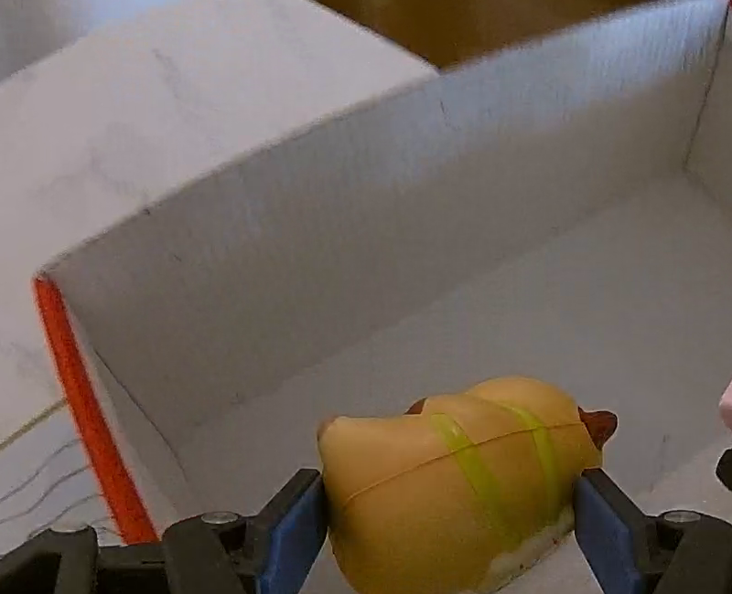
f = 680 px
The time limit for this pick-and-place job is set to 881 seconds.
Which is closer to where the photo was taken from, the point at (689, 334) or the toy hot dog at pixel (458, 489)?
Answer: toy hot dog at pixel (458, 489)
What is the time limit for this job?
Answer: The time limit for this job is 881 seconds.
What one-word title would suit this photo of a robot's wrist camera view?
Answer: Grasping
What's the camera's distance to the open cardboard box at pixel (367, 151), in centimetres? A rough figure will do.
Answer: 21
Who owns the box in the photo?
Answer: Can't tell from the photo.
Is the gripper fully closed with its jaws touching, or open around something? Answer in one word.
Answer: Open
